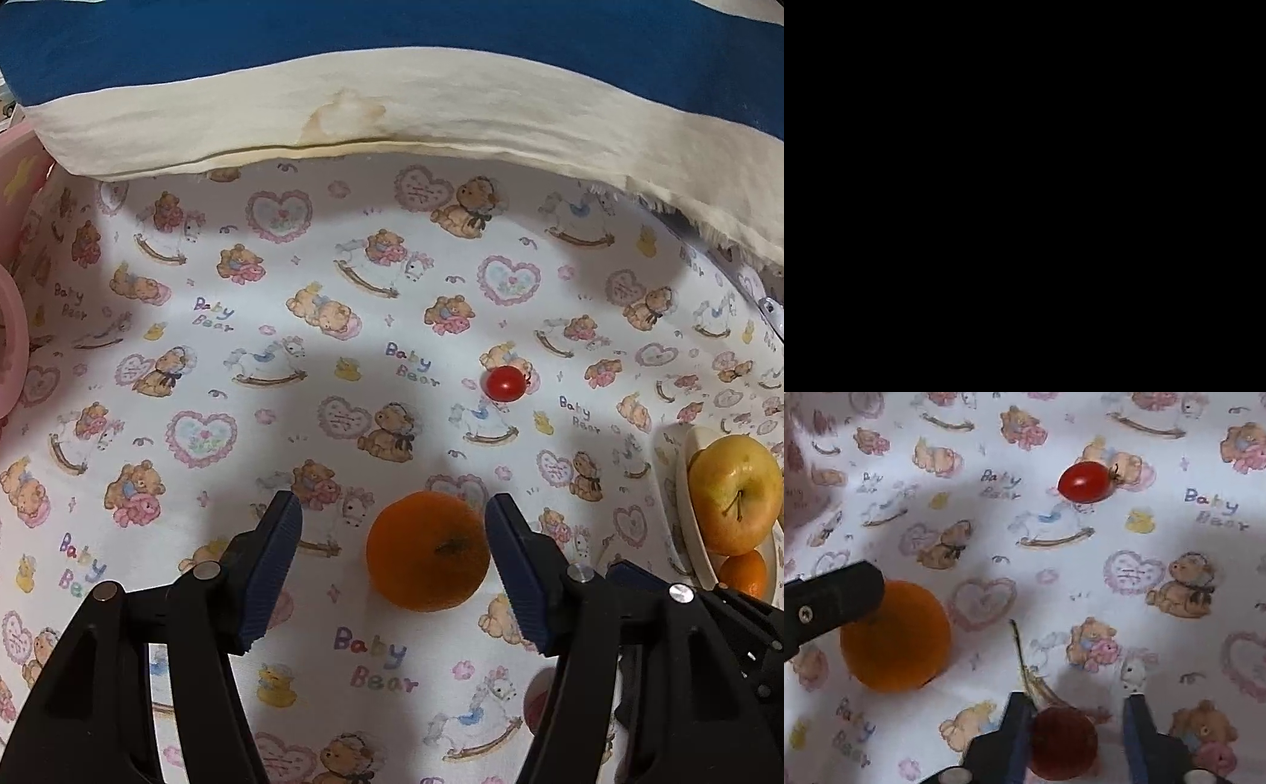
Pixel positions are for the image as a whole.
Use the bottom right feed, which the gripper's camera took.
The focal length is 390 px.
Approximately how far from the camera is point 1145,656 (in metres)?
0.147

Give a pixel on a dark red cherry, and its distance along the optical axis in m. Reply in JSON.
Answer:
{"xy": [1064, 744], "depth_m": 0.109}

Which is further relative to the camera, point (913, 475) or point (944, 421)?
point (913, 475)

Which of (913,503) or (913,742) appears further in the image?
(913,503)

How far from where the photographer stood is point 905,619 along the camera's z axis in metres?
0.150

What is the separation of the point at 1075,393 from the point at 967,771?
0.183 meters

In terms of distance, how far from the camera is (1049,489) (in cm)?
22.7

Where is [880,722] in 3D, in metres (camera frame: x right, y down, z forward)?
(-0.069, 0.060, 0.163)

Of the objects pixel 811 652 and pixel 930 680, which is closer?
pixel 930 680

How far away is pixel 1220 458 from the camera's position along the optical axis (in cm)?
18.4

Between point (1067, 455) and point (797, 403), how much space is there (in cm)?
26.2

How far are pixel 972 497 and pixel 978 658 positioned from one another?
11.5cm

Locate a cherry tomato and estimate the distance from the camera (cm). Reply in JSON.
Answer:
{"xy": [1086, 481], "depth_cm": 19.9}

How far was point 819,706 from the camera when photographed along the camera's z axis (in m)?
0.178

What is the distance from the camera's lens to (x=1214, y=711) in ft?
0.413

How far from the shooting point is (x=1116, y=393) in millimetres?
174

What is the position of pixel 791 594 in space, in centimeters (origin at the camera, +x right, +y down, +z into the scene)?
(-7.2, 0.1, 10.3)

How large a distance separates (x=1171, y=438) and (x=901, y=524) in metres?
0.176

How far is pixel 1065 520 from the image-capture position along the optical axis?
0.676ft
